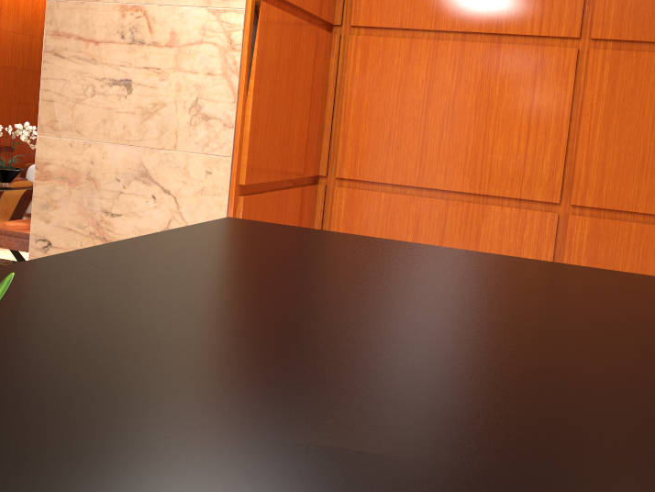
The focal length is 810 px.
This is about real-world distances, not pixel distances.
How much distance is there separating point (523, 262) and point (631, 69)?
264 centimetres

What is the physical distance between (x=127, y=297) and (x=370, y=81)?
11.1 ft

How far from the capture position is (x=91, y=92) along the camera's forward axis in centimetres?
341

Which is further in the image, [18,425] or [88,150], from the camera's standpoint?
[88,150]

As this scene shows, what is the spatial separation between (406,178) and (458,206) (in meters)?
0.30

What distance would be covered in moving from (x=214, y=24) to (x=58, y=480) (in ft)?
9.59

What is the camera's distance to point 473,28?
402cm

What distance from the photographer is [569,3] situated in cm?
389

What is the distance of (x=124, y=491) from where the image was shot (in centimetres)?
50

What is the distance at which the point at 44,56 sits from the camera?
11.3 feet

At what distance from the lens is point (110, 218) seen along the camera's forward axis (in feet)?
11.3

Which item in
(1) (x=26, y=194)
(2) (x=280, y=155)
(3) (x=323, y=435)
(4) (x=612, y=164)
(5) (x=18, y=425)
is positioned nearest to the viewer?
(5) (x=18, y=425)

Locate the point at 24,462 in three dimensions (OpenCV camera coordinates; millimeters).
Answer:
(-193, 137, 521)

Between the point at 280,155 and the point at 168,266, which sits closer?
the point at 168,266

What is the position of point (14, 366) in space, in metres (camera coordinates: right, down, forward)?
(-0.27, 0.10, 0.69)

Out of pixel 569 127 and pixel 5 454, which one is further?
pixel 569 127

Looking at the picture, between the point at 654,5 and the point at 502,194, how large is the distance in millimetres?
1116

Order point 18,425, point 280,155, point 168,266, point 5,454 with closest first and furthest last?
point 5,454
point 18,425
point 168,266
point 280,155

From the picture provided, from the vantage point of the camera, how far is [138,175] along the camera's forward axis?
3.39m

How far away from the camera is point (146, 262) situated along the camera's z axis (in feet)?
3.95

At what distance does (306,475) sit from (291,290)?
1.87 ft

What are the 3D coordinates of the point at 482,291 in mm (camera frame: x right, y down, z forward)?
(232, 67, 1251)

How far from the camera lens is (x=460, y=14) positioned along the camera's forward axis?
4031 millimetres
